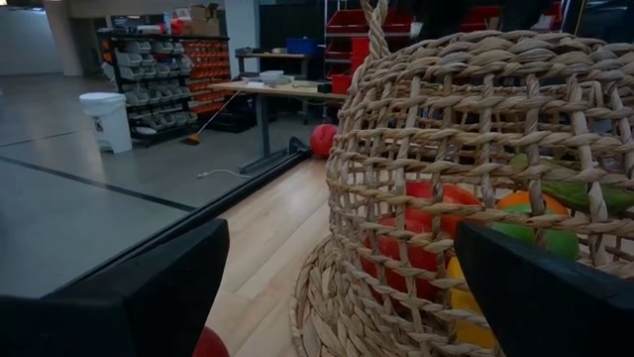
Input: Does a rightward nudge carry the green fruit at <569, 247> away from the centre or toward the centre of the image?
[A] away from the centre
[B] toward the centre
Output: A
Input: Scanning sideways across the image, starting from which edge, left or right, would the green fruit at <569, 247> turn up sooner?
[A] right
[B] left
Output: A
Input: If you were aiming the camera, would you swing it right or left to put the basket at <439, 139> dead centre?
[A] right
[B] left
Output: A
